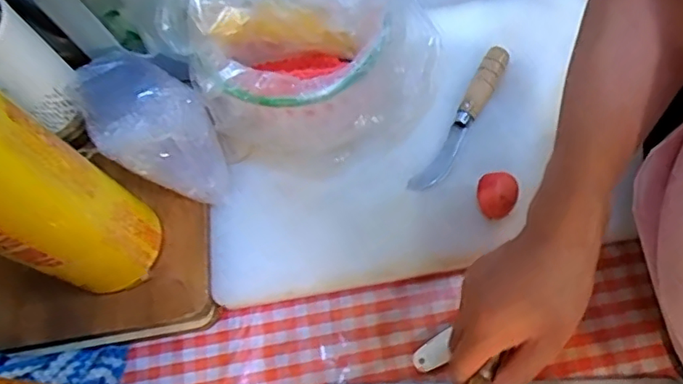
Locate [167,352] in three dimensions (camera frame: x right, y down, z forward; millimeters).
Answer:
(-166, 155, 588)

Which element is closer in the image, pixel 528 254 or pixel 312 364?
pixel 528 254

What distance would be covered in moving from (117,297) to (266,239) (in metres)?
0.15

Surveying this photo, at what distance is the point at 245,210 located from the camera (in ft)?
1.88

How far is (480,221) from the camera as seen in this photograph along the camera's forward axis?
22.18 inches

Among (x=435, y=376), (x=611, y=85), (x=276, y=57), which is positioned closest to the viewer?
(x=611, y=85)

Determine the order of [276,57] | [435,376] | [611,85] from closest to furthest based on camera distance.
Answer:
1. [611,85]
2. [435,376]
3. [276,57]

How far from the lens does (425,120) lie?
59.9cm

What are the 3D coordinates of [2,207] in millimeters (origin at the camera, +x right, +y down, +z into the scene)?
(-219, 10, 410)

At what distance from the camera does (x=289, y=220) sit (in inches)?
22.00

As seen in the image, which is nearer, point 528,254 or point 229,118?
point 528,254

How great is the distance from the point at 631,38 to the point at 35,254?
458 mm

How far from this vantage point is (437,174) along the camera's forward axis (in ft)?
1.88

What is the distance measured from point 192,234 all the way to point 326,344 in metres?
0.18

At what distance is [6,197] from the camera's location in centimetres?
40.5

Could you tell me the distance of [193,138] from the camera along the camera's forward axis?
1.832ft

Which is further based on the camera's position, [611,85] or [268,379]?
[268,379]

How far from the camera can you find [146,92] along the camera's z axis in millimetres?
560

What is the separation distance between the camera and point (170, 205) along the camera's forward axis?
605mm

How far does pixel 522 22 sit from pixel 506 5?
0.03 m

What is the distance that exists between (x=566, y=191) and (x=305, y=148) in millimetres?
265

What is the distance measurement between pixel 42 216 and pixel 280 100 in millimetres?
197

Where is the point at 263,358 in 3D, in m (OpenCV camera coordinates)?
(-0.073, 0.158, 0.566)
